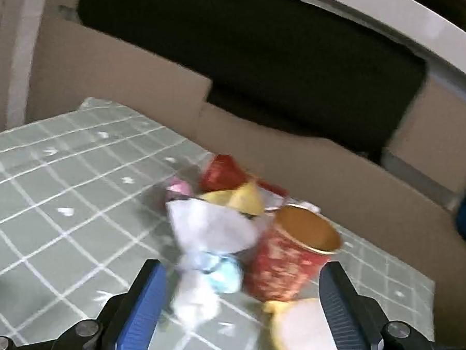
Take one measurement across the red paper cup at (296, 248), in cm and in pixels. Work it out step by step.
True size ≈ 9.9 cm
Edge pixels: (263, 302), (318, 213)
Size in pixels = √((318 - 263)² + (302 - 213)²) = 105 px
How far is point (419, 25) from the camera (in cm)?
33.5
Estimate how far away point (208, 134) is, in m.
0.523
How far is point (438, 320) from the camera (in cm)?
47.6
